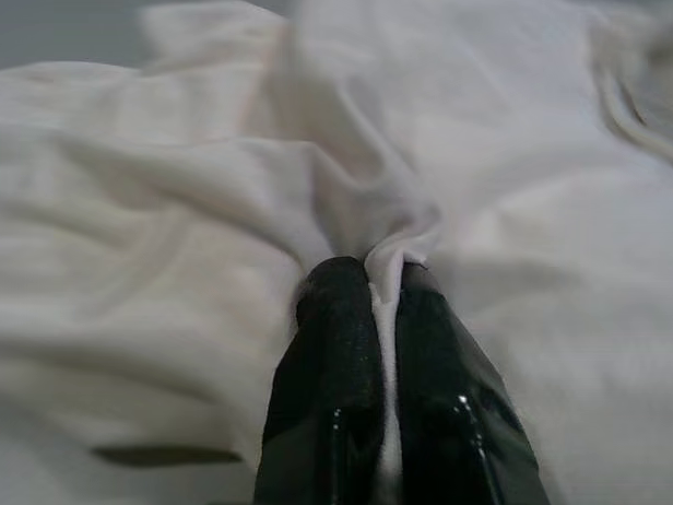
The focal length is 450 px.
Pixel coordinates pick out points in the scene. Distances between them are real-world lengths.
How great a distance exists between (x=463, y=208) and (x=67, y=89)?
143 mm

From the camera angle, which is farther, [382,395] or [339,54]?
[339,54]

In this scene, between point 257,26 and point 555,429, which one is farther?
point 257,26

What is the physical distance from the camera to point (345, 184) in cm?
9.8

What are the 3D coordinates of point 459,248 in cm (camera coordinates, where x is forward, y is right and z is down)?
(10.1, 2.8, -0.1)

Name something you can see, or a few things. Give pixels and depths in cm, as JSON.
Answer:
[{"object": "white shirt", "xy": [388, 261], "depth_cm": 8.1}]

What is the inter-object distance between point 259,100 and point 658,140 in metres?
0.126

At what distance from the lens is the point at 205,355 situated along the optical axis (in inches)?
3.27

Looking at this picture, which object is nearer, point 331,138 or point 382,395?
point 382,395

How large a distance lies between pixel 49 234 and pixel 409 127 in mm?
95

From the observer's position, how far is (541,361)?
83 millimetres

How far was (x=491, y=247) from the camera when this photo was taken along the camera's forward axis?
0.336ft

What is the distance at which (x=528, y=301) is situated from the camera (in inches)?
3.73

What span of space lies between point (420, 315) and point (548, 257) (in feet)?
0.151

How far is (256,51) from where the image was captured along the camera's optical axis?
147mm

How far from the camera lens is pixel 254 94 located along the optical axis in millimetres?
135

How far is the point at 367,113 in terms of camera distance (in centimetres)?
11.1

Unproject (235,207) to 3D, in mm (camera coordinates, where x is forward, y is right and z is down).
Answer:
(98, -22, -10)
